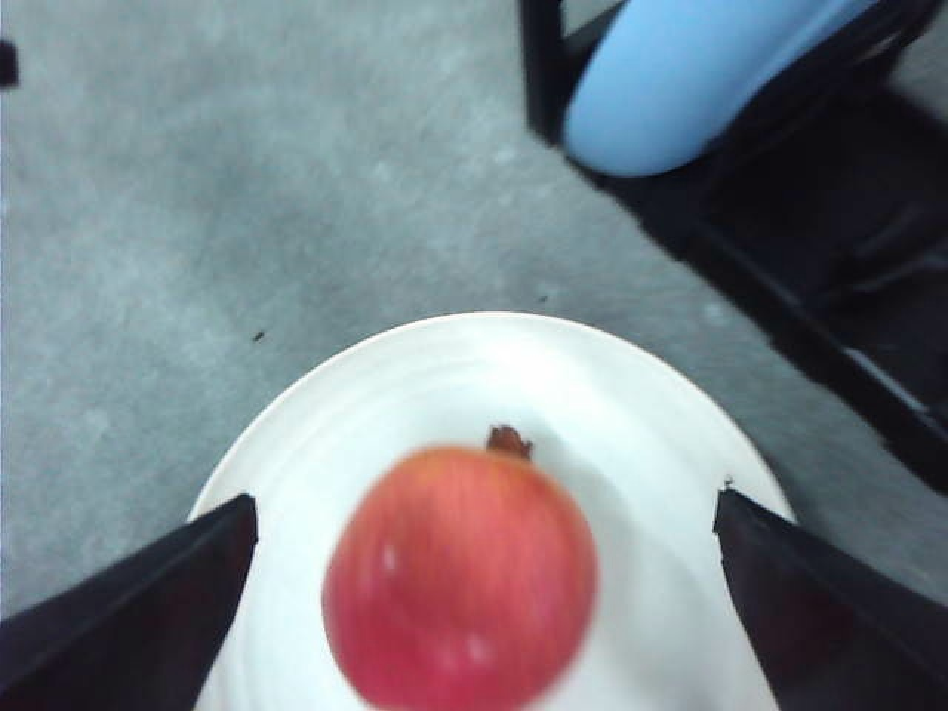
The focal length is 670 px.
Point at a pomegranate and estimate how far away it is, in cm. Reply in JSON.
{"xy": [459, 588], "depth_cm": 15.9}
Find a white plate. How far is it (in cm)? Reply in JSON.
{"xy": [640, 445], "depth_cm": 23.9}
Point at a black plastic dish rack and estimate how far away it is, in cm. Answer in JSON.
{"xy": [810, 214], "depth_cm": 25.1}
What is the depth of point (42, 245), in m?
0.32
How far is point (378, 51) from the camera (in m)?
0.34
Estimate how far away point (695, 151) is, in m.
0.22
